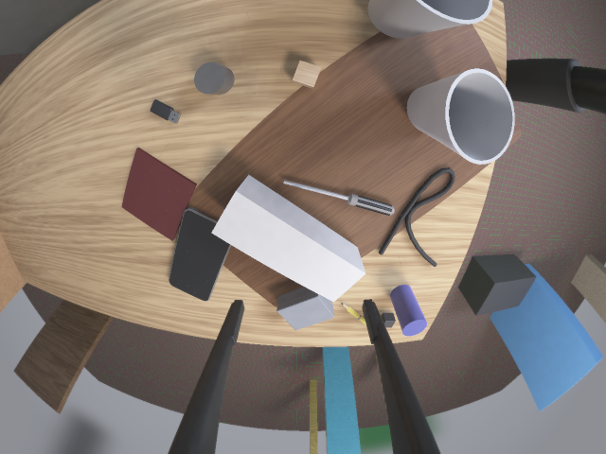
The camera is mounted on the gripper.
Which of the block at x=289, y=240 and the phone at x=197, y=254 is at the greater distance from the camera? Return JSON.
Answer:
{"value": "phone"}
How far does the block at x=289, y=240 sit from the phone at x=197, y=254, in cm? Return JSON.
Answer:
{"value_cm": 14.4}
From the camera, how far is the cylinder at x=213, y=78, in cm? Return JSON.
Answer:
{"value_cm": 17.4}
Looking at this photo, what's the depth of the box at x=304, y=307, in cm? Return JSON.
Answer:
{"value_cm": 30.3}
